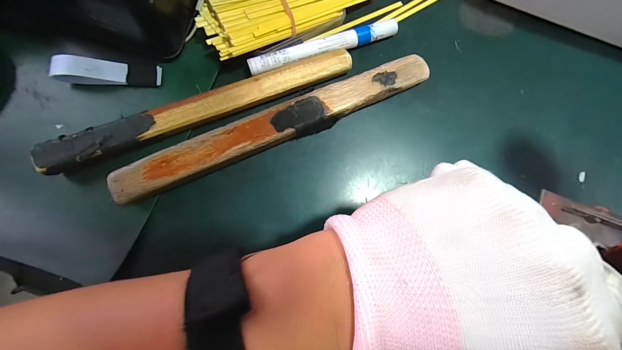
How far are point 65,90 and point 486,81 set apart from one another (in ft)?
1.28

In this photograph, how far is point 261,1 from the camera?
0.765ft

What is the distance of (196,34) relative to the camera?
247 millimetres

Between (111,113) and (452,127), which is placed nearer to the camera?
(111,113)

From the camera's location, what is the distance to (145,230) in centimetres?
21.8

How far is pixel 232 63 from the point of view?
0.814 ft

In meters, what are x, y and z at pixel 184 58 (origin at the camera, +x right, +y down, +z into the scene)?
(-0.113, -0.104, 0.243)

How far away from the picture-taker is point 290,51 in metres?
0.24

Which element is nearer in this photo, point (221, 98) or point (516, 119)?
point (221, 98)

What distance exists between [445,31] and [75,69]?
1.107 feet

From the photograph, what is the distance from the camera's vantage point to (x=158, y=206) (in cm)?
22.5

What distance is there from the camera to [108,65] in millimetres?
230

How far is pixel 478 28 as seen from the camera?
0.28 m

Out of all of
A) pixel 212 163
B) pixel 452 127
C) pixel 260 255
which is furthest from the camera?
pixel 452 127

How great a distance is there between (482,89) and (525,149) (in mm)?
69

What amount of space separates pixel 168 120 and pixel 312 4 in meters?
0.16

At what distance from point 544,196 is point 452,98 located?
11.2cm

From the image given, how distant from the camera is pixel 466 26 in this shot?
0.28m

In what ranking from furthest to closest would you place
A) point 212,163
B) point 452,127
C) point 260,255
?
point 452,127 > point 212,163 > point 260,255

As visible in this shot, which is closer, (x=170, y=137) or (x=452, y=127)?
(x=170, y=137)

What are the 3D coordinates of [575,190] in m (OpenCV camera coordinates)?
(0.244, 0.014, 0.251)

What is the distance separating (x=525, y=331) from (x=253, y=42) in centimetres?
24.6

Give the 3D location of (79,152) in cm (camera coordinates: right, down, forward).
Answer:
(-18.0, -1.8, 21.2)
